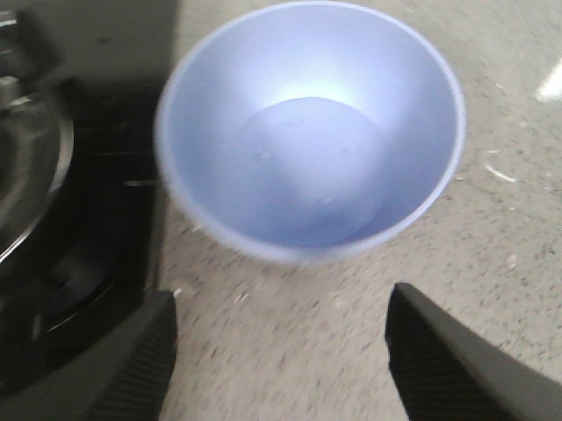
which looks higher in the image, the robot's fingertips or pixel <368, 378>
the robot's fingertips
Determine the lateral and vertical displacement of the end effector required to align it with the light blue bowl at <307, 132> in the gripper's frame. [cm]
1.8 to the right, 1.4 up
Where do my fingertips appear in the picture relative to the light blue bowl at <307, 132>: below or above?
below
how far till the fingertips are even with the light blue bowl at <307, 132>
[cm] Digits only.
18.5
